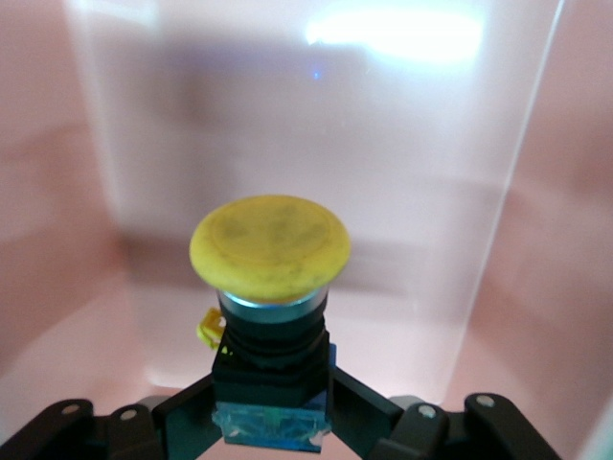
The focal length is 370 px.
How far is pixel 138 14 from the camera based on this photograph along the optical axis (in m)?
0.165

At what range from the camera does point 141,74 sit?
0.581ft

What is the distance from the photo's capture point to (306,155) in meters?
0.191

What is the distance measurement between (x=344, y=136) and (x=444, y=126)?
49mm

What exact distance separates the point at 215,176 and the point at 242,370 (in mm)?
121

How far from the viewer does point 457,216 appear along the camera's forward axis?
201mm

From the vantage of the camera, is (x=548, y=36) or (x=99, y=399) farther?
(x=99, y=399)

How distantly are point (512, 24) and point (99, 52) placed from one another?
18.8cm

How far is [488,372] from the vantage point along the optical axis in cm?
20.2

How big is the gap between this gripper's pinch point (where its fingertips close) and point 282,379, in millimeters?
63

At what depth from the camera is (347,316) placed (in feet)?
0.779

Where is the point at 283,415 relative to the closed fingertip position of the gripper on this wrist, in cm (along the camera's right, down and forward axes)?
(0.3, -0.6, -5.5)

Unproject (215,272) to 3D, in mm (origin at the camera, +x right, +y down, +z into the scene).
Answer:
(-23, 10, 92)

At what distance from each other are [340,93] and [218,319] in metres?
0.116

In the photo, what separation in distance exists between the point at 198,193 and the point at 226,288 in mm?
125

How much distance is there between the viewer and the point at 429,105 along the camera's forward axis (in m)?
0.176

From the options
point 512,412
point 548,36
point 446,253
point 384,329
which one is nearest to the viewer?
point 512,412

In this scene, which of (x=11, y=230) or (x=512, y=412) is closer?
(x=512, y=412)

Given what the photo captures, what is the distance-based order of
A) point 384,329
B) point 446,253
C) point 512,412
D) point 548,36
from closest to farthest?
point 512,412 < point 548,36 < point 446,253 < point 384,329

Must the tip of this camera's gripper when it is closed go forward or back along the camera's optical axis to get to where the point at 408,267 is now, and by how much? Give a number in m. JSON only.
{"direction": "forward", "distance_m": 0.054}

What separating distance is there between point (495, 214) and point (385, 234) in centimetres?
5.9

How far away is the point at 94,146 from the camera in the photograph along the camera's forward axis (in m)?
0.195

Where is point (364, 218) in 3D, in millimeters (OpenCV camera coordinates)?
(31, -7, 205)

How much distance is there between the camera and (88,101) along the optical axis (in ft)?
0.605

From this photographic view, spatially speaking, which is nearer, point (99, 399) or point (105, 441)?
point (105, 441)

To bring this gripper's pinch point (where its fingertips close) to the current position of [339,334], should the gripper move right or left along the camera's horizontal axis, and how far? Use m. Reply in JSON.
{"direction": "right", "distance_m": 0.031}

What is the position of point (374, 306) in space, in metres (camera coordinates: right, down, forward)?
(0.041, 0.047, 0.233)
